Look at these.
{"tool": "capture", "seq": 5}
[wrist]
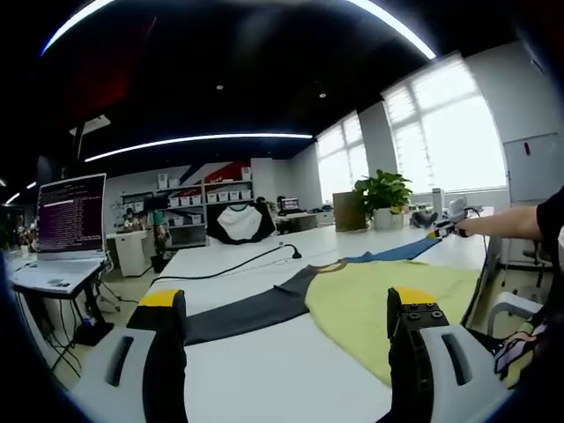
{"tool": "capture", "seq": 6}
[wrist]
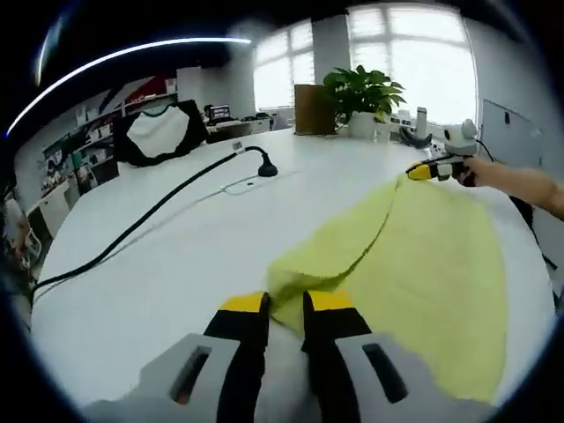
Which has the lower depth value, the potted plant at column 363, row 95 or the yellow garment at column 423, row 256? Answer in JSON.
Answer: {"result": "yellow garment"}
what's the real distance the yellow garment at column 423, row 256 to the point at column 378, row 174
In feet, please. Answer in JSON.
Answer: {"result_ft": 0.8}
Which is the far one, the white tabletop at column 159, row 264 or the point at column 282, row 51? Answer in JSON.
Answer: {"result": "point at column 282, row 51"}
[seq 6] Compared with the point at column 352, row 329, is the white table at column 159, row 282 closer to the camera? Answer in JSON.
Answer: {"result": false}
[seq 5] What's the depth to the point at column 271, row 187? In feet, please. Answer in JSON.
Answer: {"result_ft": 18.0}
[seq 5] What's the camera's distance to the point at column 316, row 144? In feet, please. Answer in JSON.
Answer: {"result_ft": 15.2}
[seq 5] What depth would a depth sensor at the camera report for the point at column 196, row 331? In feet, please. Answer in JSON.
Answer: {"result_ft": 0.8}
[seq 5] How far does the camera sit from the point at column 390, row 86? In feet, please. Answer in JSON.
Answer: {"result_ft": 7.2}
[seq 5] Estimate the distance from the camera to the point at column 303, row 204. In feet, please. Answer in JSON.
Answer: {"result_ft": 18.4}
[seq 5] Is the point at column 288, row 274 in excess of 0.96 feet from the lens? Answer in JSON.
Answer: {"result": true}
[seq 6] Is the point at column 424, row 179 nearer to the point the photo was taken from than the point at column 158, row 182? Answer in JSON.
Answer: {"result": true}
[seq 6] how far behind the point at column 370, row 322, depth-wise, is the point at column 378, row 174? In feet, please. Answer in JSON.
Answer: {"result_ft": 0.8}
